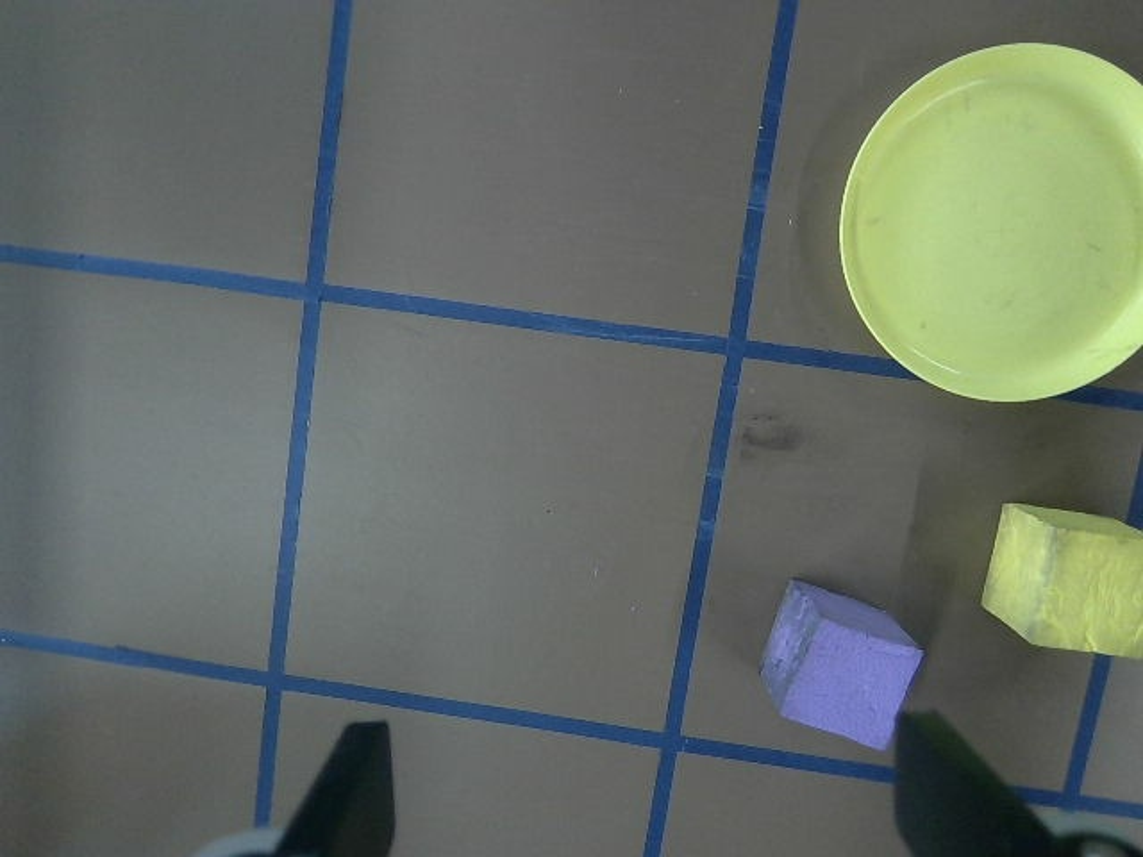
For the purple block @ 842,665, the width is 3.2 inches.
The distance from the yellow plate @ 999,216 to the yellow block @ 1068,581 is 7.7 inches.
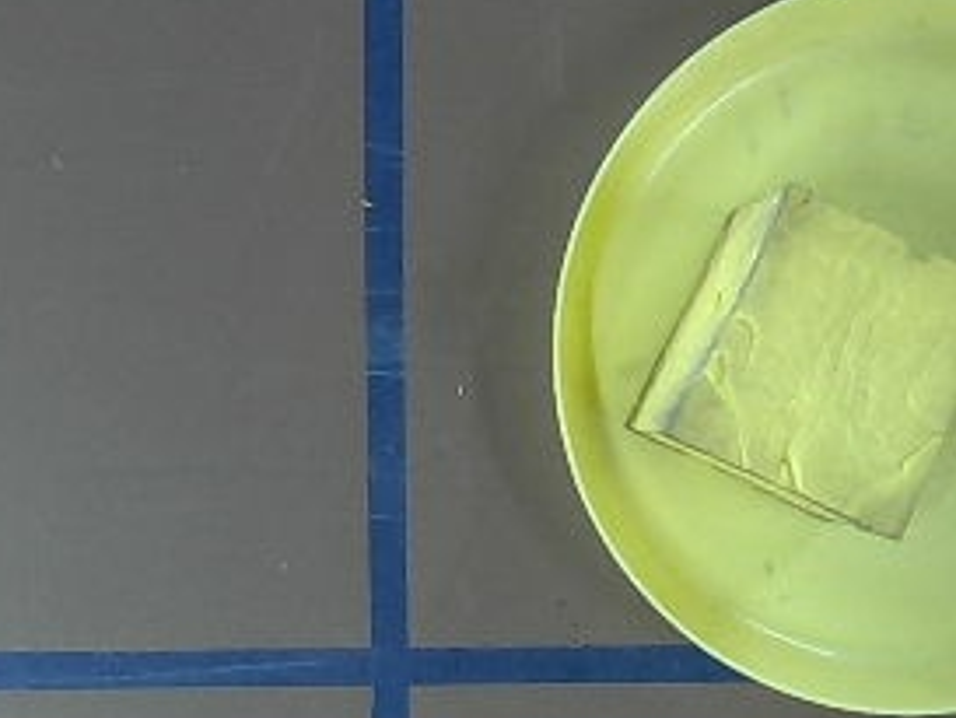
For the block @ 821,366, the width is 2.5 inches.
